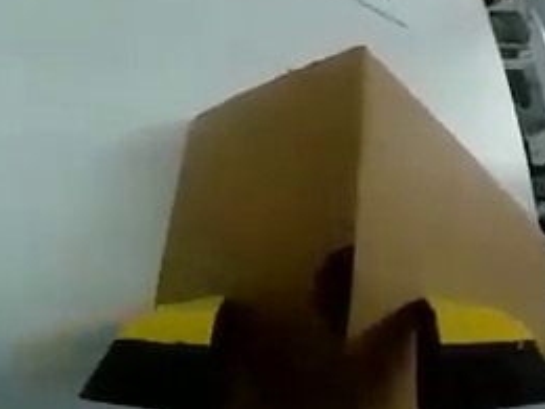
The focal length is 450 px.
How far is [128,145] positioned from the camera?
0.570 feet

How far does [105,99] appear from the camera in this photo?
0.167 meters

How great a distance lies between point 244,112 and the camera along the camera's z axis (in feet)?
0.504

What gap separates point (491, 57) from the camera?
2.194 ft

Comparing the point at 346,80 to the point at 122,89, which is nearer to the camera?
the point at 346,80

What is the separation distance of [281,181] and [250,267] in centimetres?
2.6

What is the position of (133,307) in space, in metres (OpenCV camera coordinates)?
(-0.054, 0.042, 0.165)

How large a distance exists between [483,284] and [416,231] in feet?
0.204

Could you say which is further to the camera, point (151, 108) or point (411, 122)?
point (151, 108)

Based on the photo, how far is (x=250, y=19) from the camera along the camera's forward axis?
0.237 meters

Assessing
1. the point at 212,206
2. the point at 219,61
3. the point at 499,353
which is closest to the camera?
the point at 499,353

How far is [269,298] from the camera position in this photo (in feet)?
0.381

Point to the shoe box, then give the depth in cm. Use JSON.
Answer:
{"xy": [332, 227], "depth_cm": 11.0}

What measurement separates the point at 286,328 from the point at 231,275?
0.028 metres

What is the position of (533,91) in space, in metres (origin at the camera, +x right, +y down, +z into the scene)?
(1.439, -0.572, 2.079)

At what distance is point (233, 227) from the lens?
0.136 m

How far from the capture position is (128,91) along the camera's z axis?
175mm

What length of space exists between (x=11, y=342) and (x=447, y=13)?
1.950 feet
